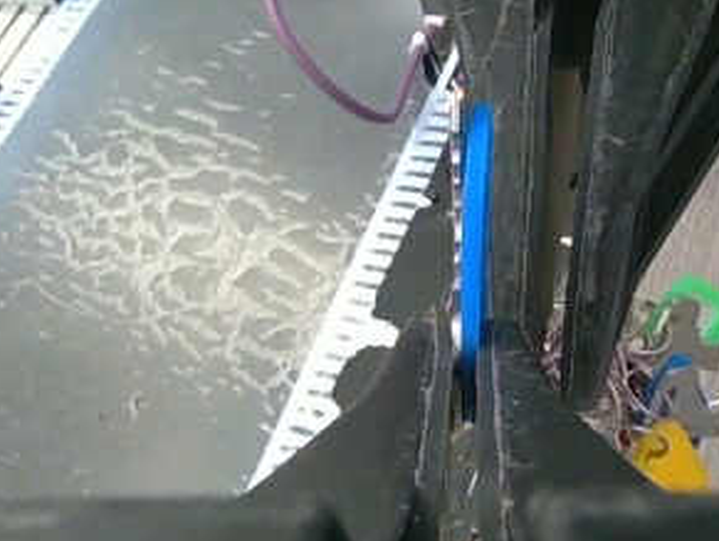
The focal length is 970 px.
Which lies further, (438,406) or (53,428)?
(53,428)

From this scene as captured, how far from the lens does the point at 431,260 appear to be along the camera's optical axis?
0.54 m

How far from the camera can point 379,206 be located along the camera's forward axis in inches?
22.79

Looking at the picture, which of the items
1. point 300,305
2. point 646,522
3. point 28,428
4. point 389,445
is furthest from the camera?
point 28,428

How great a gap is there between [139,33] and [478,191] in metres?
0.68

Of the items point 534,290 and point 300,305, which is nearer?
point 534,290

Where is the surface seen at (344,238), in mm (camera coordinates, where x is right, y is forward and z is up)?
(-7, 578, 19)

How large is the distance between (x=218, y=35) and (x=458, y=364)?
63.2cm

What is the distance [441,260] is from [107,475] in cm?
22.0

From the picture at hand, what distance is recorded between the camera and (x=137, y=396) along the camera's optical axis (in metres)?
0.58

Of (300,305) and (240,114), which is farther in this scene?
(240,114)

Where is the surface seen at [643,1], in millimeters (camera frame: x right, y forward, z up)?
(43, 143, 41)

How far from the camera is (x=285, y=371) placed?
548 mm

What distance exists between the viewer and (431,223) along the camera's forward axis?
21.91 inches

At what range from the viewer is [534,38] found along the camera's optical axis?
0.505ft

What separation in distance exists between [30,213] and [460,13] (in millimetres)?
600

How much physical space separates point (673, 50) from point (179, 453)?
0.45 metres

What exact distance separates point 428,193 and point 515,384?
46.1cm

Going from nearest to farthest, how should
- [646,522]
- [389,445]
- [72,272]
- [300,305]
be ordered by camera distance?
1. [646,522]
2. [389,445]
3. [300,305]
4. [72,272]

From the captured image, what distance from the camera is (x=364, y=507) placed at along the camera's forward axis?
3.08 inches

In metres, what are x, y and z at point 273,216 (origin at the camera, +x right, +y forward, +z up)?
(-0.052, 0.610, 0.034)

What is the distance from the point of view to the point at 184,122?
2.257 ft

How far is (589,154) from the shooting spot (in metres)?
0.15
